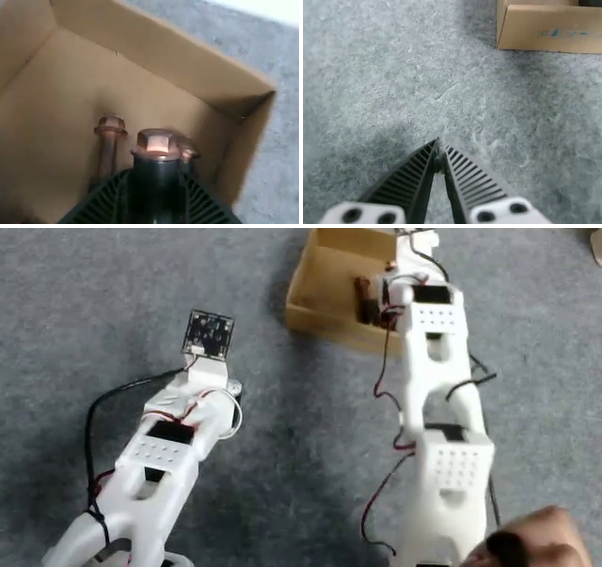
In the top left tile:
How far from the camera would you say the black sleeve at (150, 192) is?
Roughly 4.4 inches.
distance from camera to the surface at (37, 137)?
It's roughly 7.2 inches from the lens.
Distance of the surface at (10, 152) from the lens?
About 7.0 inches from the camera.
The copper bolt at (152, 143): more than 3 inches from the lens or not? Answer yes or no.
Yes
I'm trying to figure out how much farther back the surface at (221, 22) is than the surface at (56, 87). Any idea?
It's 1.5 inches deeper.
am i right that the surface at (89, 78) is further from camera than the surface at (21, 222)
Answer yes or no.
Yes
